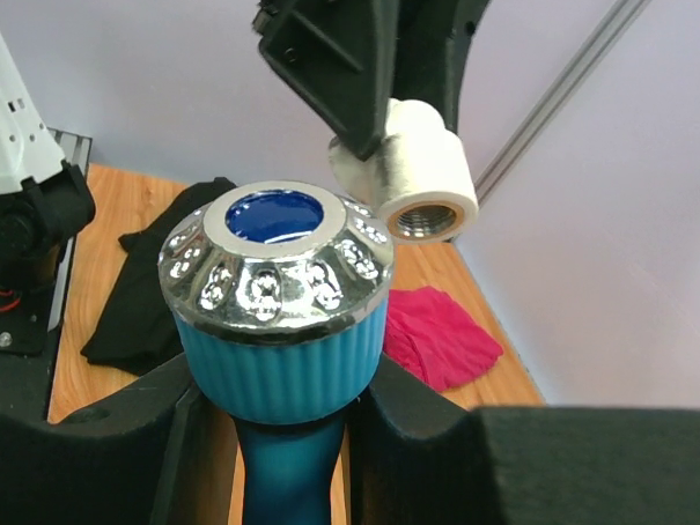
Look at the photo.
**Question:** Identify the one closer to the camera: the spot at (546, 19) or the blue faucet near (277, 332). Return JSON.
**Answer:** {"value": "blue faucet near (277, 332)"}

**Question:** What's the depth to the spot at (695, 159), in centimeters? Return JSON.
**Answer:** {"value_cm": 73}

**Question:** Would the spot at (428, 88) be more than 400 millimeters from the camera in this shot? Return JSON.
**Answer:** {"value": false}

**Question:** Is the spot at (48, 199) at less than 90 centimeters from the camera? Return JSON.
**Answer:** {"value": true}

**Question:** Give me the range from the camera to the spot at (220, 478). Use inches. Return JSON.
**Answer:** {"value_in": 5}

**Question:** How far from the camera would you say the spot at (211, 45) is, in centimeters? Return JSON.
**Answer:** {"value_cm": 69}

